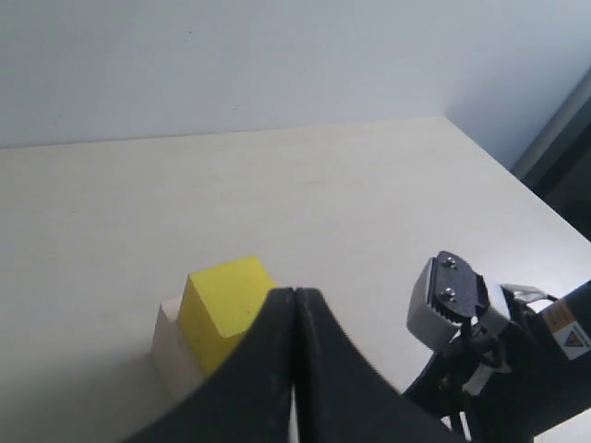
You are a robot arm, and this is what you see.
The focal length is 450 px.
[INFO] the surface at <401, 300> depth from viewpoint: 585 mm
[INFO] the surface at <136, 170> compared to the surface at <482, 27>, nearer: the surface at <136, 170>
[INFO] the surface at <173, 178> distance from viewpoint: 628 mm
